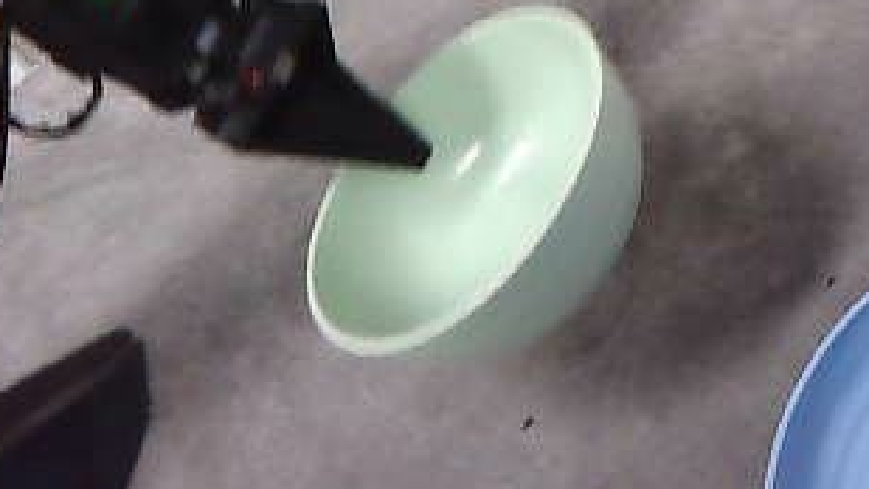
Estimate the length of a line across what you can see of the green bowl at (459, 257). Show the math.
Real span ≈ 13.4 cm
Edge pixels: (337, 348), (615, 70)
Span in the image = √((615 − 337)² + (348 − 70)²) = 393 px
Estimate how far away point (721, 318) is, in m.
0.46
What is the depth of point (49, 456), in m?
0.10
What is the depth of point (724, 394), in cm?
43.9
